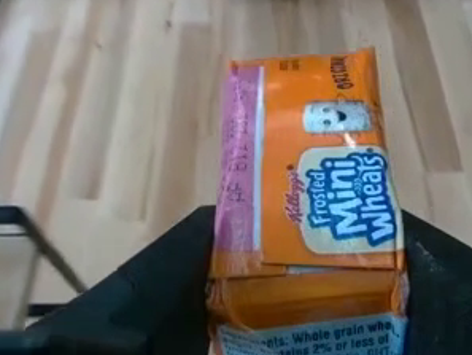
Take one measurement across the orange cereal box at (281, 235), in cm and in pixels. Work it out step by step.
Real size ≈ 3.2 cm
Endpoints: (216, 235), (401, 235)
Apparent size = 401 − 216 = 185 px
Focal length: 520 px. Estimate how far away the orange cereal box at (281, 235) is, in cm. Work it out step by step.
Distance = focal length × real size ÷ apparent size = 520 × 3.2 ÷ 185 = 9.0 cm
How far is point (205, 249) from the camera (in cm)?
8.5
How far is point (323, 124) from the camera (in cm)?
10.4
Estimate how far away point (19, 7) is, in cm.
65.9
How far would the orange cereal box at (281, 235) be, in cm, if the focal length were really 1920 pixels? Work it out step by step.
Distance = focal length × real size ÷ apparent size = 1920 × 3.2 ÷ 185 = 33.2 cm
